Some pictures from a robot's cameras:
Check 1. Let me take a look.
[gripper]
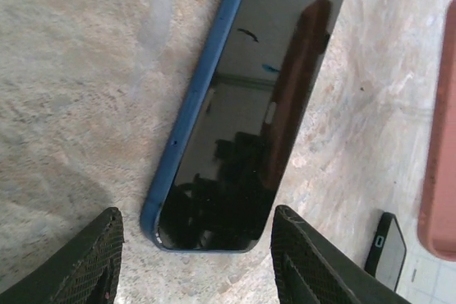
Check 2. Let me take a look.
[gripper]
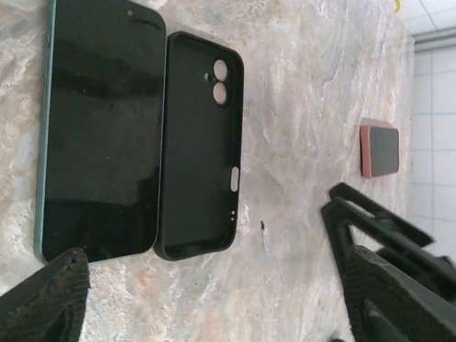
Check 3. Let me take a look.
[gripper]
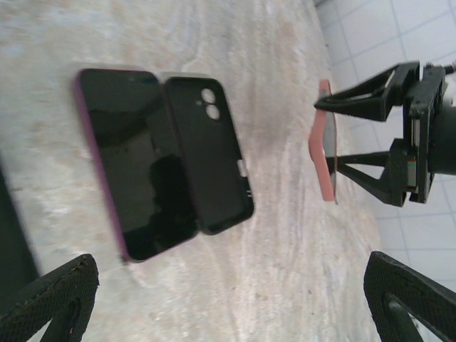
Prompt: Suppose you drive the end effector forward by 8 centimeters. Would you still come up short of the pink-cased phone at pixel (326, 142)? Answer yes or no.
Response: yes

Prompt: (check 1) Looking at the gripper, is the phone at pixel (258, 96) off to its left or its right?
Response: right

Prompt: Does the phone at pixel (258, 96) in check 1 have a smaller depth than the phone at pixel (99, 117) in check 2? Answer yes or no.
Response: yes

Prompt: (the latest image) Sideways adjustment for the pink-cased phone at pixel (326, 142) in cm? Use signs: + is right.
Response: 9.2

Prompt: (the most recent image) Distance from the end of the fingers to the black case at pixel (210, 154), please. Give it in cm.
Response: 18.6

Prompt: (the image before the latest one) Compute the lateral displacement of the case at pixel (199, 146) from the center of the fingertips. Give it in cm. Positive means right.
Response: -1.1

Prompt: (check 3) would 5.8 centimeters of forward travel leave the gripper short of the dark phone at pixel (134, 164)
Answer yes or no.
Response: yes

